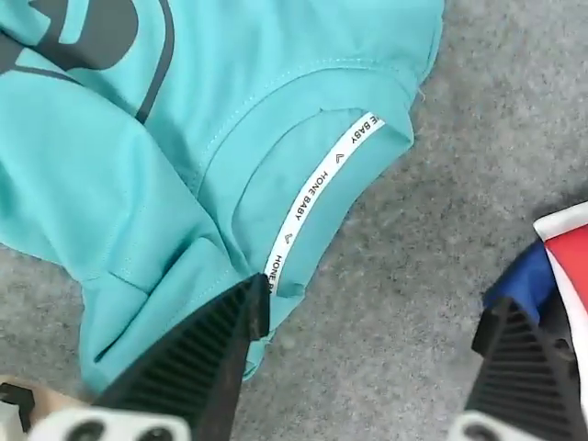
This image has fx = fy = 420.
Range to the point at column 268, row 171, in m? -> 0.206 m
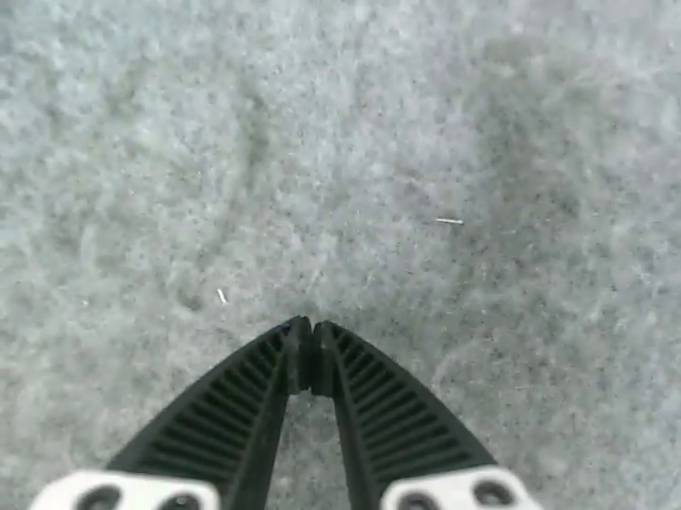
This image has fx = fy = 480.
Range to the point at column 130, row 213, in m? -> 0.128 m
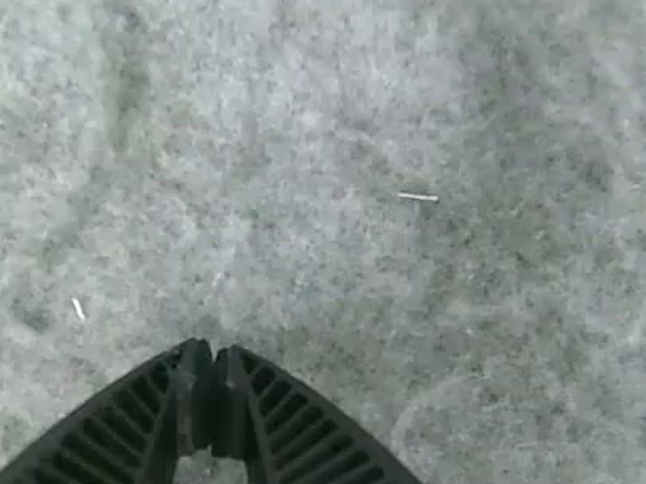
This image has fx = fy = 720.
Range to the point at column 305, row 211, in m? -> 0.135 m
